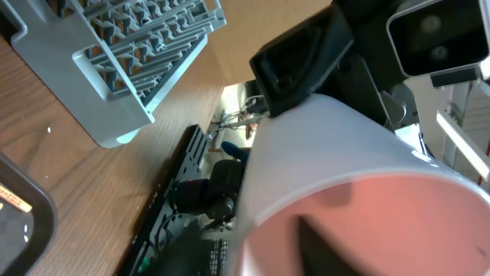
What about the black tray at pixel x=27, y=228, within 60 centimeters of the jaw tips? Yep.
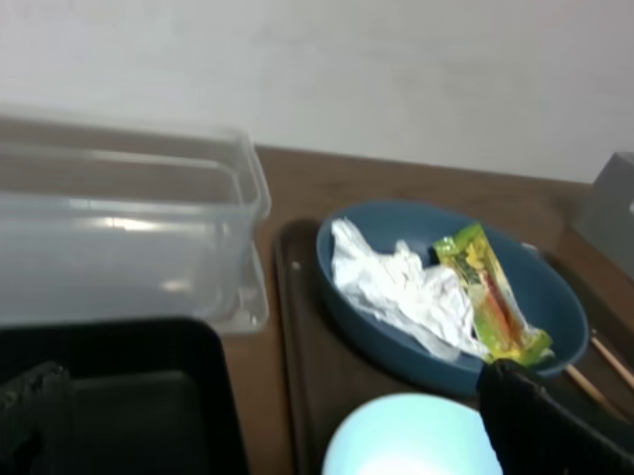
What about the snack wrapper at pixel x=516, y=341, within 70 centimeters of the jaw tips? Yep.
